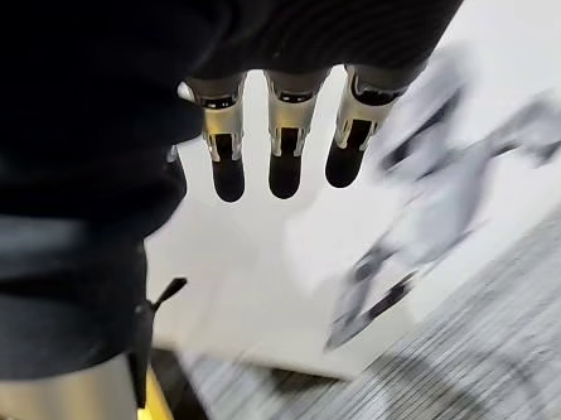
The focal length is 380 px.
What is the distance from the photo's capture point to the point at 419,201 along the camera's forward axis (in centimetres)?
31.0

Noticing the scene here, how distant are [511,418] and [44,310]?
575 mm

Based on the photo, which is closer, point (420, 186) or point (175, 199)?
point (175, 199)

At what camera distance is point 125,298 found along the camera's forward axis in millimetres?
68

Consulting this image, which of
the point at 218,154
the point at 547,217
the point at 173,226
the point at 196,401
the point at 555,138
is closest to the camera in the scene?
the point at 218,154

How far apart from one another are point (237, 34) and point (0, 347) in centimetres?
6.5

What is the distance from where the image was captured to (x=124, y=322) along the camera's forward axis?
6.9 cm

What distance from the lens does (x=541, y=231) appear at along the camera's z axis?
53.0 centimetres

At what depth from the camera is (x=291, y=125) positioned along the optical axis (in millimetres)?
141

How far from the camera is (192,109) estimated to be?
0.210ft

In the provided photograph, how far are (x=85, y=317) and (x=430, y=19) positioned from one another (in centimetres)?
8.7

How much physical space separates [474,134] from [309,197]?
0.461 ft

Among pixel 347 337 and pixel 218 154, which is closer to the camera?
pixel 218 154

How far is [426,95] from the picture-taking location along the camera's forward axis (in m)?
0.238

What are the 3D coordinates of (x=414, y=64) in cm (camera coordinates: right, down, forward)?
(3.2, -3.4, 9.8)

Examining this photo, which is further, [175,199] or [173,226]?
[173,226]

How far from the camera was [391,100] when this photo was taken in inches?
4.92

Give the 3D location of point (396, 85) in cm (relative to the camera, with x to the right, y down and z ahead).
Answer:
(3.2, -3.4, 11.1)

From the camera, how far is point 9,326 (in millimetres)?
56

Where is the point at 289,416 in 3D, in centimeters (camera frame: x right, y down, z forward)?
(1.4, 34.0, 59.1)

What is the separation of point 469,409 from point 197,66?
0.573 metres

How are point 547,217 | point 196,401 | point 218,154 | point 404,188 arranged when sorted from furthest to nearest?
point 196,401
point 547,217
point 404,188
point 218,154

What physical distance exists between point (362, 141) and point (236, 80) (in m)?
0.056
